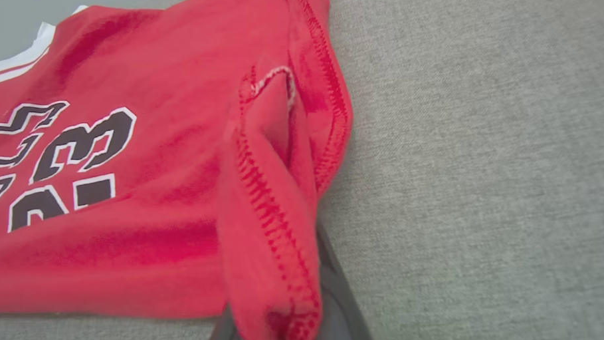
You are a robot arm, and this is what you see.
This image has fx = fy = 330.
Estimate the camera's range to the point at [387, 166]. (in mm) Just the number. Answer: 131
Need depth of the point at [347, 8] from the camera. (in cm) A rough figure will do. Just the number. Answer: 19
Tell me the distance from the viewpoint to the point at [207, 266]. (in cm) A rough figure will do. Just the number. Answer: 12
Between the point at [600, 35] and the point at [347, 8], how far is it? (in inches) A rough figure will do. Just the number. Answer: 5
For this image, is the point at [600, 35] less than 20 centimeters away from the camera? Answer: Yes.
